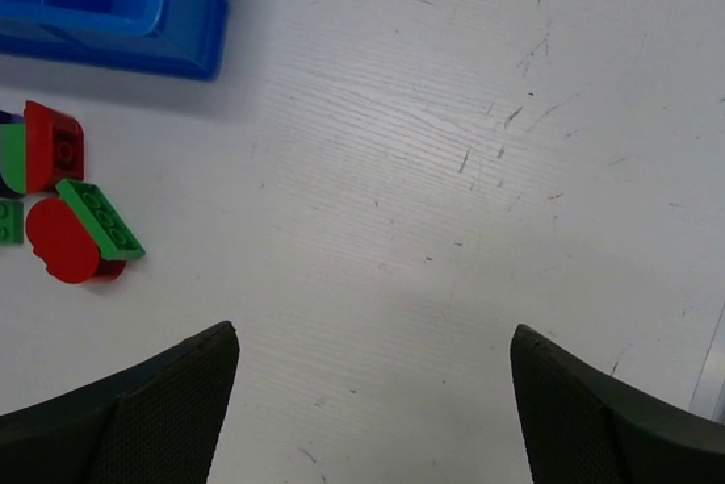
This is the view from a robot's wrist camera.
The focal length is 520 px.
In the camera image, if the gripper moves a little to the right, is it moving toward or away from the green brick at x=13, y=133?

away from

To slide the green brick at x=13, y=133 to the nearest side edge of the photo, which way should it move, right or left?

left

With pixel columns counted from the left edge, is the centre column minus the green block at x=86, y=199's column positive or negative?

positive

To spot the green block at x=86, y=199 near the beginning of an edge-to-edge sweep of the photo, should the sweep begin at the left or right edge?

left

